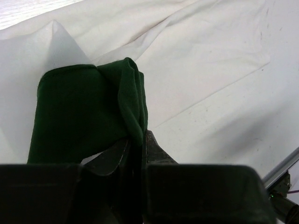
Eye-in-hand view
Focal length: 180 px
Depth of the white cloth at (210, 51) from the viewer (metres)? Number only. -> 0.304
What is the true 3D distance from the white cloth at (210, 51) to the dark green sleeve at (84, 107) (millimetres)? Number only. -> 237
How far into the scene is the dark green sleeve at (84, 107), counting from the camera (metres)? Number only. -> 0.160
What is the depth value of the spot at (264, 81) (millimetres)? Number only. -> 394
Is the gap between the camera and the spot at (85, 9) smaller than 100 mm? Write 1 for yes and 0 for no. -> 0
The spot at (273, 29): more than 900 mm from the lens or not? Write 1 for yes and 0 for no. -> 0
